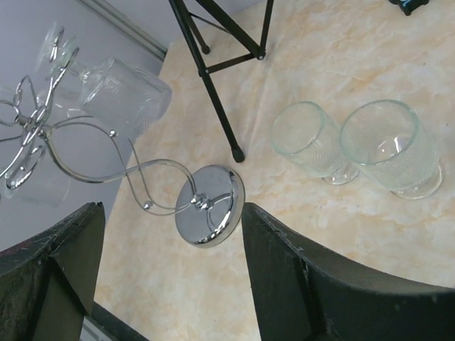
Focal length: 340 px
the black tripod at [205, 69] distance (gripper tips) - 40 cm.
